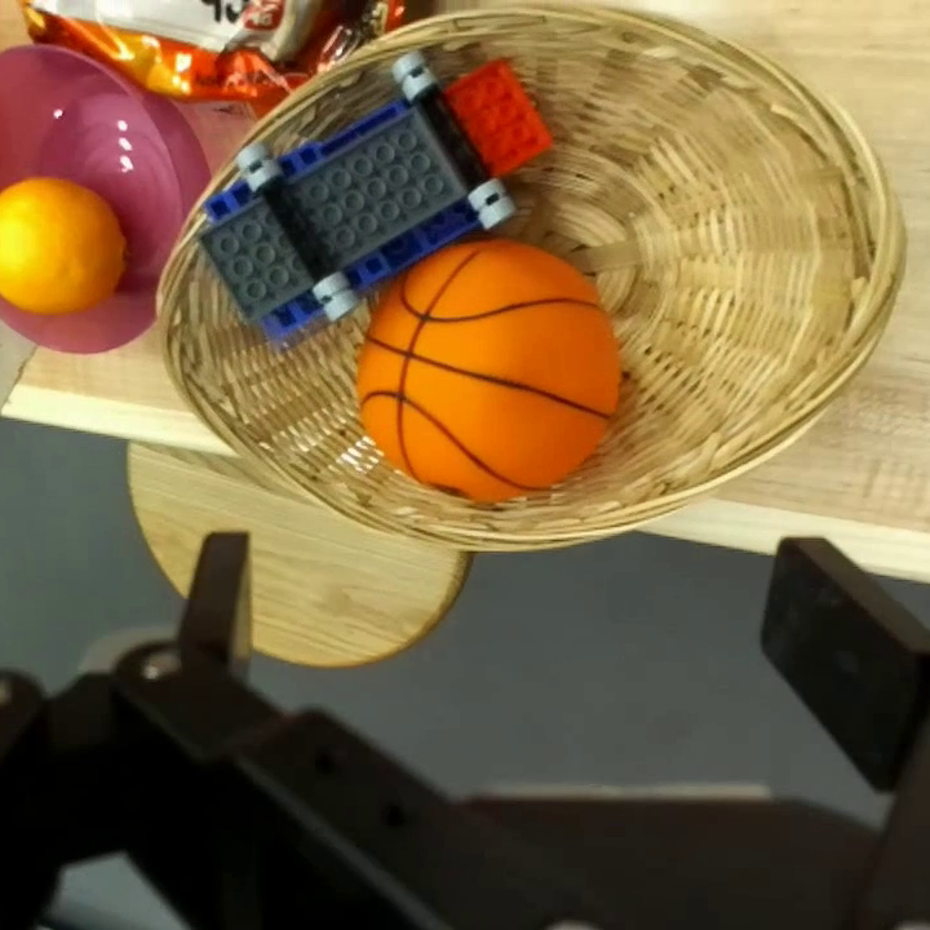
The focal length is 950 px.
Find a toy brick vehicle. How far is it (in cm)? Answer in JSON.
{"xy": [339, 211], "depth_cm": 29.0}
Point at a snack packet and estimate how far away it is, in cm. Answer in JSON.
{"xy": [207, 49], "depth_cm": 33.3}
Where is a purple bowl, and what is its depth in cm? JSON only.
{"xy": [52, 118], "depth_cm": 40.4}
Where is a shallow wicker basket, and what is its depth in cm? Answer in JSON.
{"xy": [705, 195], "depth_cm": 30.8}
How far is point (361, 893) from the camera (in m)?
0.08
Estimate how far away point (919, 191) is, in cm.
30.0
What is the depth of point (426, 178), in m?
0.29
